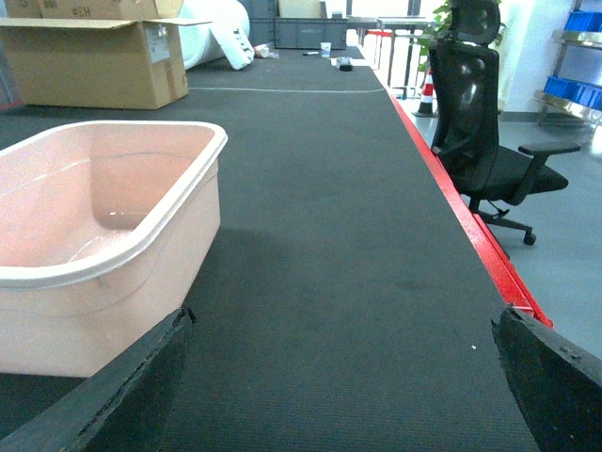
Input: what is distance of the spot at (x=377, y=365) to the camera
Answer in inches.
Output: 13.8 inches.
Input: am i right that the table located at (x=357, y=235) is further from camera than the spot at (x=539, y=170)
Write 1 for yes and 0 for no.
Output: 0
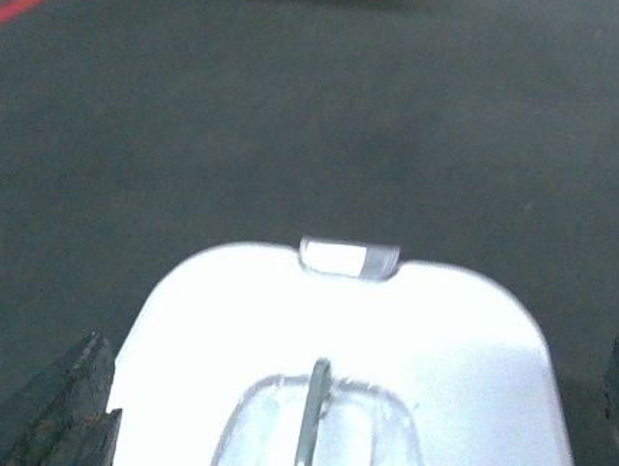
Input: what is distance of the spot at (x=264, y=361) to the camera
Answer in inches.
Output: 12.6 inches.
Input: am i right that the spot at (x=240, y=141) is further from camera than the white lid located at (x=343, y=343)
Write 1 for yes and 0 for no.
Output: 1
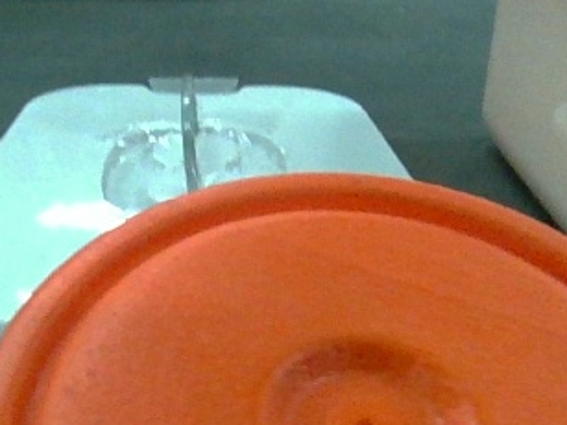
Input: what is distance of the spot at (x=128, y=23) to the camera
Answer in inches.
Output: 35.0 inches.
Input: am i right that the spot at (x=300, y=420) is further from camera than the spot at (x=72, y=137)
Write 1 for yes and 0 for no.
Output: 0
